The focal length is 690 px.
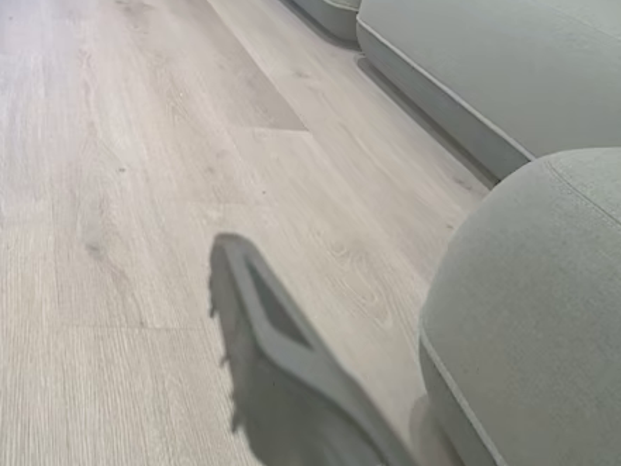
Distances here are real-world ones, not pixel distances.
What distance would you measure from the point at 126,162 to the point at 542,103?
696 millimetres

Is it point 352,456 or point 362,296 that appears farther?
point 362,296

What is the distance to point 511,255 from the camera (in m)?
0.669

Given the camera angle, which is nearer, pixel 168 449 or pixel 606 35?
pixel 168 449

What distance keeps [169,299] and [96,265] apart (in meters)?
0.112

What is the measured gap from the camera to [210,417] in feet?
2.477

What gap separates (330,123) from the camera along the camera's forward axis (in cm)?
150.4

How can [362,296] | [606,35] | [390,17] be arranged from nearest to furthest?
1. [362,296]
2. [606,35]
3. [390,17]

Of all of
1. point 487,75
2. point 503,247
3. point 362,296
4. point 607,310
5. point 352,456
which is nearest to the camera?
point 352,456

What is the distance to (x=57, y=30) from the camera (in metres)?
1.618

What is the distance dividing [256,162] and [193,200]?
0.203m

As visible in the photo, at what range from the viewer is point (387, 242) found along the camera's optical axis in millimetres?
1157

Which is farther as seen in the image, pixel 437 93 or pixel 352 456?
pixel 437 93

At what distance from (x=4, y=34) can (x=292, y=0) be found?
41.67 inches

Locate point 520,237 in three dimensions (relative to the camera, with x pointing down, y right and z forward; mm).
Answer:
(1, 170, 665)

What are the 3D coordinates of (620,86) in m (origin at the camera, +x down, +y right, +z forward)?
(-0.217, 0.434, 1.151)

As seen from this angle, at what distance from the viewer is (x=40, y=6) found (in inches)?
68.49

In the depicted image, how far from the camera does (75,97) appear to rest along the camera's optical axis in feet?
4.325

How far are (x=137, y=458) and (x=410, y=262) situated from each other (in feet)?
1.886

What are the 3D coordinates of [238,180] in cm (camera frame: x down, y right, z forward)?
(-8.9, -12.1, 120.6)

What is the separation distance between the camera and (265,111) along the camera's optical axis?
1.478 metres

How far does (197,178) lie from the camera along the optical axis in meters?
1.178

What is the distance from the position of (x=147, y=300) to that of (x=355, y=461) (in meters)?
0.833
